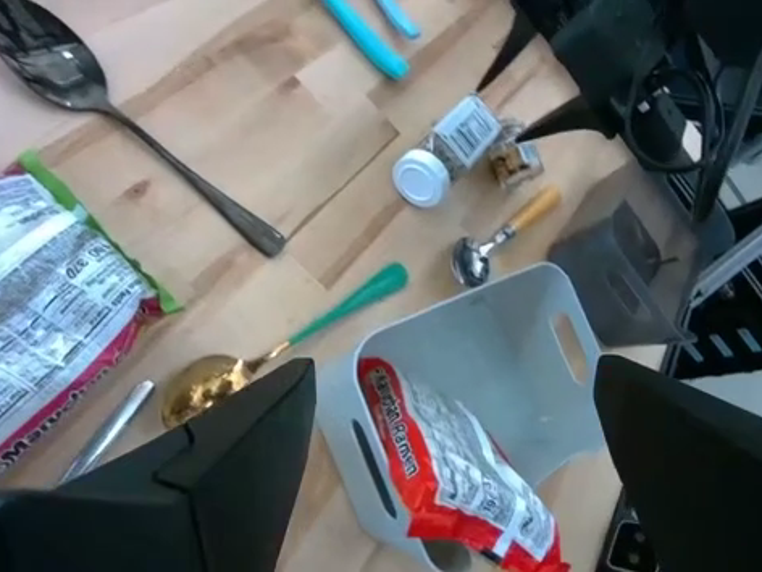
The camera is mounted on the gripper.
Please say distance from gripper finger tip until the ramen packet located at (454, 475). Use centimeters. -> 16.4
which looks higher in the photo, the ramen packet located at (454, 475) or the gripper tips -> the gripper tips
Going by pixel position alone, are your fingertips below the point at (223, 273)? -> yes
